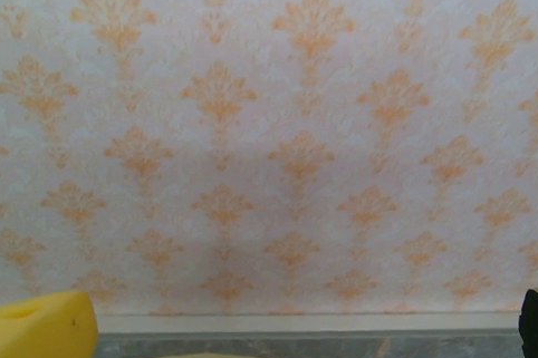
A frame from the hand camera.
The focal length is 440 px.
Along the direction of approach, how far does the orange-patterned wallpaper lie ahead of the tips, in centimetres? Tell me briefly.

Approx. 26.9 cm.

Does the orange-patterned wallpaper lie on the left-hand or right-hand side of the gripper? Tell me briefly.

I'd say left.

